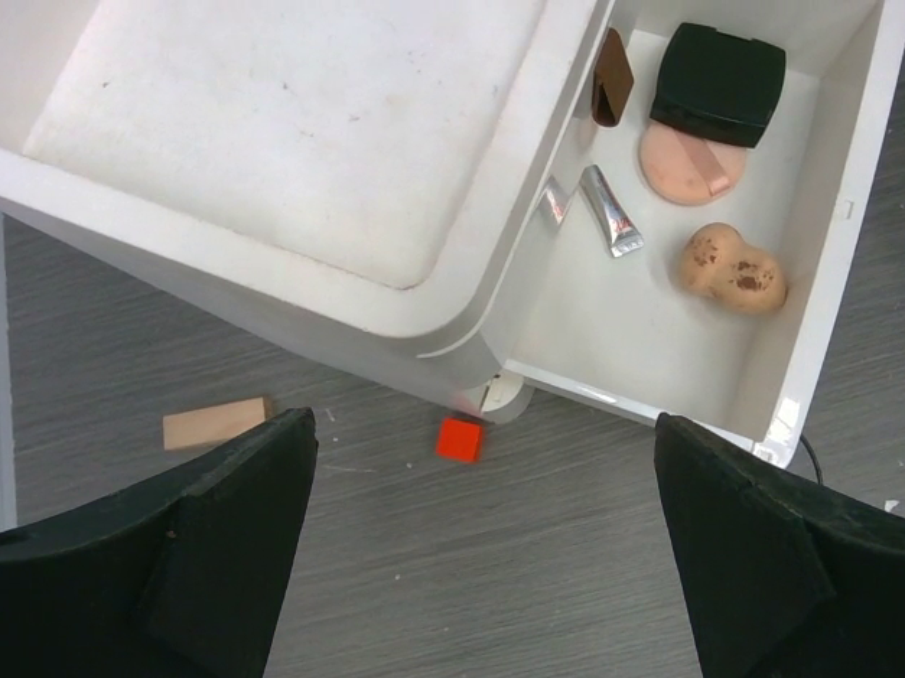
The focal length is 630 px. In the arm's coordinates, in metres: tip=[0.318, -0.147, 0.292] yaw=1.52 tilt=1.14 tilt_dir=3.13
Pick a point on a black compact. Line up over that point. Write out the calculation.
Black compact: at (720, 68)
Going straight down, the gripper lands at: (528, 485)
Error right in the image ≈ 0.114 m
Error up in the image ≈ 0.216 m
Image right, in the arm's axes = (cos(yaw), sin(yaw)) = (cos(1.52), sin(1.52)) = (0.051, 0.999)
Image up, in the arm's axes = (-sin(yaw), cos(yaw)) = (-0.999, 0.051)
Move = error right × image right + error up × image up = 0.114 × (0.051, 0.999) + 0.216 × (-0.999, 0.051) = (-0.210, 0.125) m
Target = tip + move = (0.318, -0.147) + (-0.210, 0.125) = (0.108, -0.022) m
Length of the move = √((-0.210)² + 0.125²) = 0.244 m
Lined up already (within 0.02 m)? 0.244 ≥ 0.02, so no
